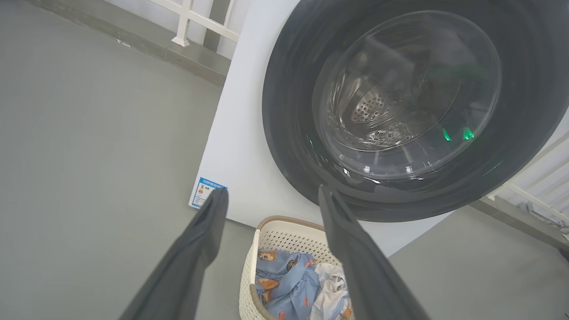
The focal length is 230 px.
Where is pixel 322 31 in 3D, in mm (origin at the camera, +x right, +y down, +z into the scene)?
(50, -173, 302)

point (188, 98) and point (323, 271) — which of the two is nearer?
point (323, 271)

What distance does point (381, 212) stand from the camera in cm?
48.7

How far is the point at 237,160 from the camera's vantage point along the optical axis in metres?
0.467

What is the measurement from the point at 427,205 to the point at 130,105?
88.1cm

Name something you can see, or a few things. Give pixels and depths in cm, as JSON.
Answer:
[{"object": "basket", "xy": [284, 229], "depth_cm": 55.7}, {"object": "door", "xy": [289, 129], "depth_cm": 38.6}]

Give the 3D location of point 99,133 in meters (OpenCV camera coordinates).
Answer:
(-0.514, -0.074, 0.617)

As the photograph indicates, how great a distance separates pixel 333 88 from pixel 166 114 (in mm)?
632

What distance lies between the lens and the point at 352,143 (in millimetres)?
487

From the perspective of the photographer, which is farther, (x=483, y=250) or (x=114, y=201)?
(x=483, y=250)

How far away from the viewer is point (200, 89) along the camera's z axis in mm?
947

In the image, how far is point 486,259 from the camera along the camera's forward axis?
105.3 cm

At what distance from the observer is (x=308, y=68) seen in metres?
0.336

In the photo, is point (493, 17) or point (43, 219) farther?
point (43, 219)

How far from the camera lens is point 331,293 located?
0.486 meters

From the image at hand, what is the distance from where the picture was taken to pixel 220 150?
454mm

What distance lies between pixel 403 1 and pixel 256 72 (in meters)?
0.220

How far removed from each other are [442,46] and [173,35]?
1.064 m
